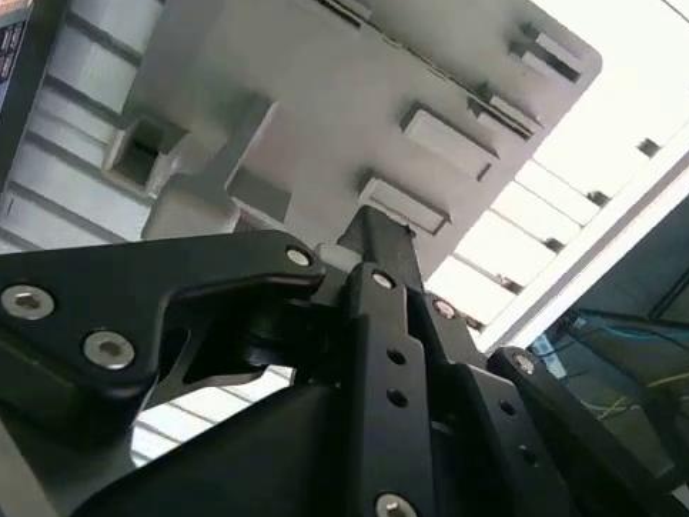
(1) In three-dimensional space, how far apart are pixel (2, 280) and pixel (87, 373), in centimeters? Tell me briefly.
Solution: About 2.0 centimetres, straight-line.
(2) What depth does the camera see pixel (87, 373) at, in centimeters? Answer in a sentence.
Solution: The depth is 6.9 centimetres.
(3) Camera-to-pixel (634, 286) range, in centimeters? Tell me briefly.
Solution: Roughly 131.6 centimetres from the viewpoint.
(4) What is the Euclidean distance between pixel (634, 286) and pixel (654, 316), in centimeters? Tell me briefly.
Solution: About 9.5 centimetres apart.
